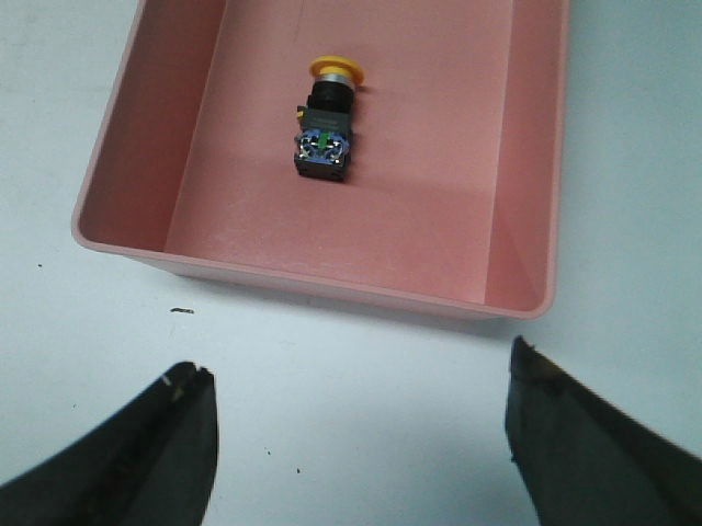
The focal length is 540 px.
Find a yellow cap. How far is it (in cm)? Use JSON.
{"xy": [325, 65], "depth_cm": 36.5}
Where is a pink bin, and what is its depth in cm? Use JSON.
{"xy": [437, 225], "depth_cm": 37.0}
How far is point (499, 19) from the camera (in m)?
0.413
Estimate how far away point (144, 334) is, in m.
0.354
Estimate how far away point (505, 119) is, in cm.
38.3
